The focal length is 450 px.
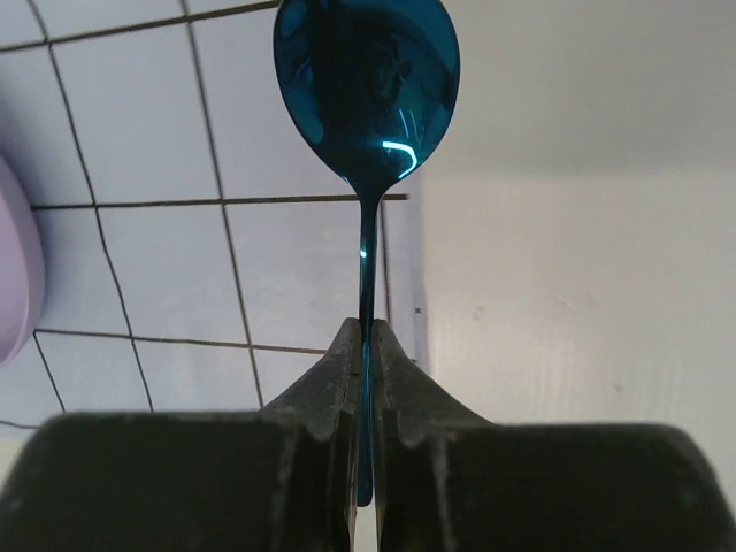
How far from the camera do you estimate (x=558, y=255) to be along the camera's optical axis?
0.625 feet

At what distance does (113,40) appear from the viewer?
21.1cm

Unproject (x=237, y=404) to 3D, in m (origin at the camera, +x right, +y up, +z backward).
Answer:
(-0.081, -0.078, -0.271)

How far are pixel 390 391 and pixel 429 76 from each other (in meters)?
0.069

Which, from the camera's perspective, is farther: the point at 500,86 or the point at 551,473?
the point at 500,86

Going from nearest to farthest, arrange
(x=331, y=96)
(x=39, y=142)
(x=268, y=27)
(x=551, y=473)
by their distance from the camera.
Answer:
(x=551, y=473) → (x=331, y=96) → (x=268, y=27) → (x=39, y=142)

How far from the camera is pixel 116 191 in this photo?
241 millimetres

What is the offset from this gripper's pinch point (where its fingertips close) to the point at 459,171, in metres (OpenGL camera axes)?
(0.039, 0.061, -0.040)

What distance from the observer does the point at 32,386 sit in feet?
1.049

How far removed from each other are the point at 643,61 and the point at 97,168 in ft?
0.848

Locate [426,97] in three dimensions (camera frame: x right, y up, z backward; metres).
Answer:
(0.013, 0.041, -0.103)

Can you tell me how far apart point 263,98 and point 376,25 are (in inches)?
4.68

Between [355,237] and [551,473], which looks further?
[355,237]

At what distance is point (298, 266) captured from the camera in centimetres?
22.6

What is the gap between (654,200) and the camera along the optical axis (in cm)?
17.3

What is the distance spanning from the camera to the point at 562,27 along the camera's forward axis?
6.38 inches

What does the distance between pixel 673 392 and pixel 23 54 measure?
35.3cm

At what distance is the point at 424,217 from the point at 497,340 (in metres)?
0.068

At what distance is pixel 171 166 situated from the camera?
22.6cm

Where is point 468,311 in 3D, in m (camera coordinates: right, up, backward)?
(0.045, -0.016, -0.210)

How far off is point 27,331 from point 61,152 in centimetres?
10.7

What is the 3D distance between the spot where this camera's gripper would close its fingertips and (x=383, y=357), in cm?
4.4

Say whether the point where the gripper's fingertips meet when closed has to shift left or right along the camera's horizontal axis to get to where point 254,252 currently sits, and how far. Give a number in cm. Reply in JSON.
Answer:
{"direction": "left", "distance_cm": 5.8}

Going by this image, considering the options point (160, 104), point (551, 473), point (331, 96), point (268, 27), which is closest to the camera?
point (551, 473)

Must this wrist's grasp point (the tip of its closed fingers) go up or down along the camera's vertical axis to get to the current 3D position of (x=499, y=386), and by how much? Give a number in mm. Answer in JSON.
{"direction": "down", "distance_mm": 38}

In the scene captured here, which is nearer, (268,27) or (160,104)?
(268,27)

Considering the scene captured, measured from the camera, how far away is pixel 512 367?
21.4cm
